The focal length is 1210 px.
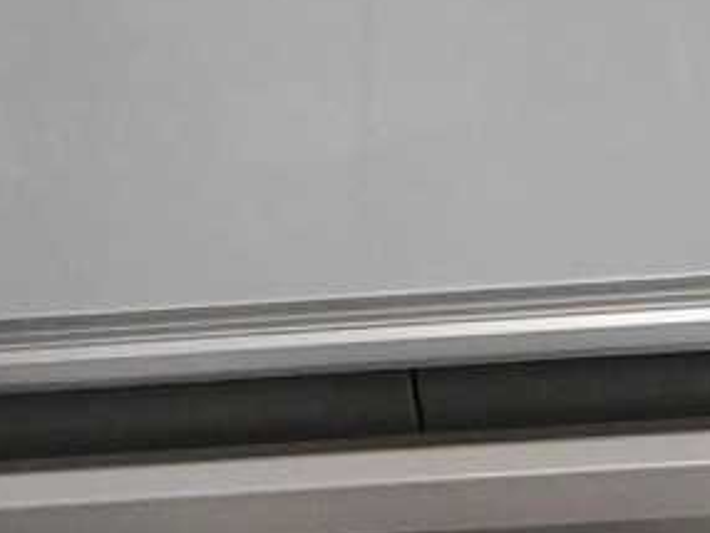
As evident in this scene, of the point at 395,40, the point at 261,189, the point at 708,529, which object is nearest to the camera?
the point at 395,40

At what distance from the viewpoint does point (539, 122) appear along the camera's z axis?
0.894 ft

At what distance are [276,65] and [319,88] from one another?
10 millimetres

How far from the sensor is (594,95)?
0.268 meters

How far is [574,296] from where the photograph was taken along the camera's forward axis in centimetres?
28.7

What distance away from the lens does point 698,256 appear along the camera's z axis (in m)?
0.284

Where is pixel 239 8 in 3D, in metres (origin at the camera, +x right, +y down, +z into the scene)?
(-0.024, -0.055, 0.268)

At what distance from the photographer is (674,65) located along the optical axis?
26.2cm

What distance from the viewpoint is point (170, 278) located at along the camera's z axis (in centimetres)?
30.4

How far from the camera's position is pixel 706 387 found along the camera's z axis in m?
0.309

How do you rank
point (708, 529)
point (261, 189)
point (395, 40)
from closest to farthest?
point (395, 40), point (261, 189), point (708, 529)

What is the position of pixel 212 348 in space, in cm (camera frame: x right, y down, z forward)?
(-3.4, 2.0, 30.6)

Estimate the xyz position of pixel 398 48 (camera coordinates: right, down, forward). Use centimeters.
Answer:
(1.0, -4.7, 26.8)

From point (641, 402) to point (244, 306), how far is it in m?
0.106

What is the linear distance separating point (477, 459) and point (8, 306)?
4.85 inches

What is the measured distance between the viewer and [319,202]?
11.37 inches

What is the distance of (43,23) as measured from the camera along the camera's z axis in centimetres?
27.6

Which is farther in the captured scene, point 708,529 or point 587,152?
point 708,529

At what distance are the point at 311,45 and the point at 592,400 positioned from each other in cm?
11.8

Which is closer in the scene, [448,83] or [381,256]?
[448,83]

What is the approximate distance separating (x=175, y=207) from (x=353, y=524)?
0.330ft

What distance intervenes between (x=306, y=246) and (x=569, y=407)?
8.4 centimetres

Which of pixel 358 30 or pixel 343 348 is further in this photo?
pixel 343 348
